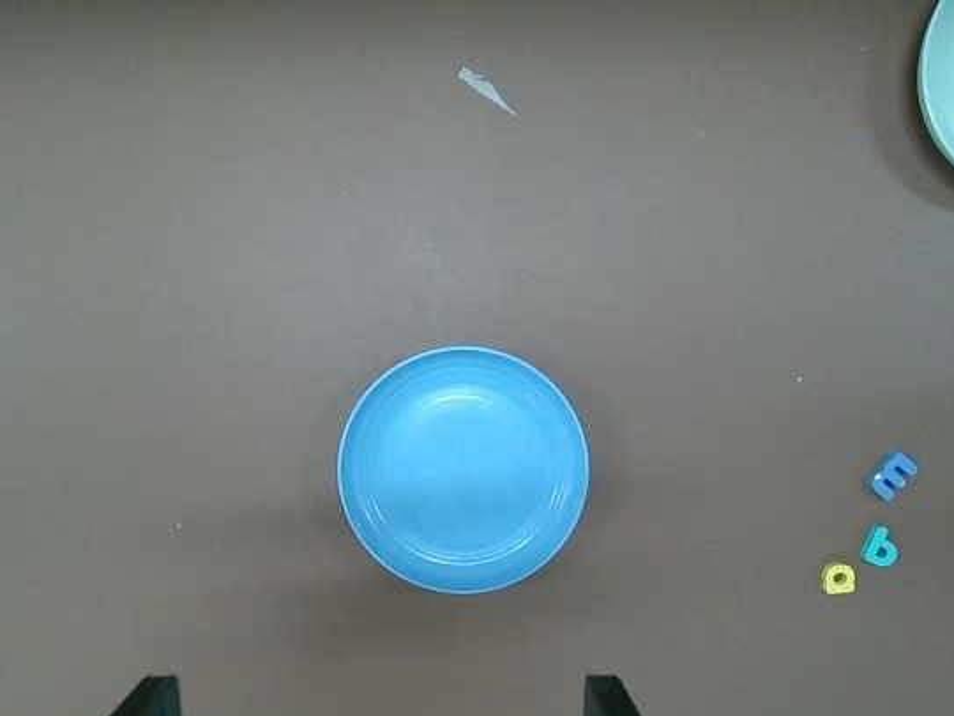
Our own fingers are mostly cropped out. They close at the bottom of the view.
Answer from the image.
the blue plate at pixel [463, 446] left-right relation to gripper	right
wrist image vertical delta from the gripper axis to the blue plate at pixel [463, 446]	up by 1.6cm
forward fingertip travel left to the blue plate at pixel [463, 446]	39.8cm
